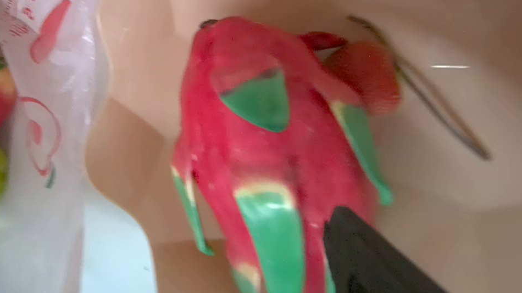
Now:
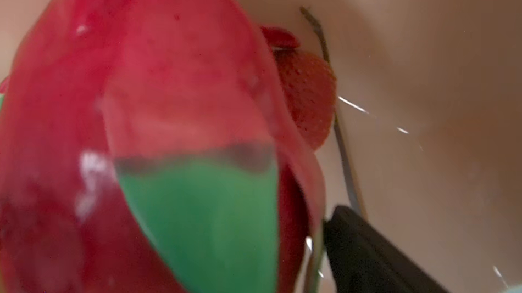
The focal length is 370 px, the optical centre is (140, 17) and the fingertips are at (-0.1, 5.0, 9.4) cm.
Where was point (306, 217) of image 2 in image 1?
[327, 105]
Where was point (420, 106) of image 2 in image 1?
[462, 42]
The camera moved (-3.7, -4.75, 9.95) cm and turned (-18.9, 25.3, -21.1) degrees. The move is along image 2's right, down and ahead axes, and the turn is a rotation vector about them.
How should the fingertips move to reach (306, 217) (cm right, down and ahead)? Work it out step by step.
In image 1: (327, 105)
Lens distortion: small
With the camera's turn undone = (327, 105) rotated by (18.9, -25.3, 21.1) degrees = (132, 5)
Disparity in y = 5 - 217 = -212 px
Pixels from centre = 5 - 17 = -12 px
Depth = (focal length * move down - pixels from centre * move ahead) / disparity = (370 * (-4.75) - (-12) * 9.95) / (-212) = (-1757.5 - (-119.4)) / (-212) = -1638.1 / (-212) = 7.7 cm
Right of the camera: about 3.5 cm
Down from the camera: about 3.9 cm
From the fingertips = (right, down, depth) - fingertips = (3.5, 3.9, 7.7) - (-0.1, 5.0, 9.4) = (3.6, -1.1, -1.7) cm
Would the fingertips close on that exact spot? maybe
